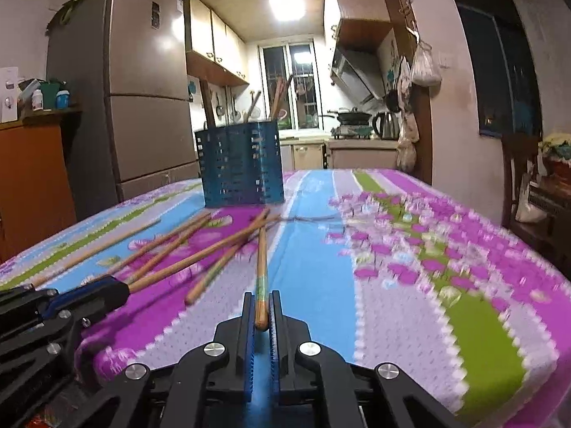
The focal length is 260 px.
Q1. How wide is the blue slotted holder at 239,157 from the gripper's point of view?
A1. Around 13.9 centimetres

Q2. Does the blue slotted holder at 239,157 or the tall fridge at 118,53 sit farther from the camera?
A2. The tall fridge

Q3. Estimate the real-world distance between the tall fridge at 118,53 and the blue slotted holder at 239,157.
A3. Around 85.2 centimetres

